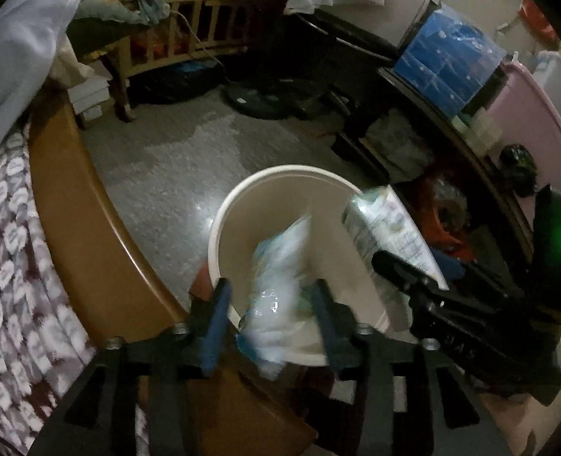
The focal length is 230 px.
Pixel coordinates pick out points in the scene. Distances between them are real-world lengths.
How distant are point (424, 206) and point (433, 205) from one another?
0.057 metres

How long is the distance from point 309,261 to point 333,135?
29.14 inches

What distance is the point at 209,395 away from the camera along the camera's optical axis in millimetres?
107

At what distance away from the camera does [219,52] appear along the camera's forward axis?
766 mm

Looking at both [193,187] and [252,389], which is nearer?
[252,389]

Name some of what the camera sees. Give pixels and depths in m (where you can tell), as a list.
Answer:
- pink tub (529, 116)
- carton (382, 225): 0.163 m
- blurred white-and-blue snack bag (277, 278)
- wooden side rail (85, 229): 0.128 m
- cream waste bin (236, 194): 0.271 m
- blue pack (447, 60)

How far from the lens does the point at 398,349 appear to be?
0.071 m

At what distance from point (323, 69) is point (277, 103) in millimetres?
327

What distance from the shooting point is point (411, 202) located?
821 mm

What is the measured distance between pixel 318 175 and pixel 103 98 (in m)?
0.902

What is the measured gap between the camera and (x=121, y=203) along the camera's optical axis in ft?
1.900

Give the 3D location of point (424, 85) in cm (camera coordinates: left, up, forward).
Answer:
(-47.5, 46.2, 54.3)

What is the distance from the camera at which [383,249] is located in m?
0.157

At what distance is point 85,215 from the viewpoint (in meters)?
0.132

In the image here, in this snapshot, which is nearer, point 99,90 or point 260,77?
point 99,90

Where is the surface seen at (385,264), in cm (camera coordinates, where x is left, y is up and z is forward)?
(-7.2, -2.5, 14.7)

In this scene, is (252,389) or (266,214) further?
(266,214)

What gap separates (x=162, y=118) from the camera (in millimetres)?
771
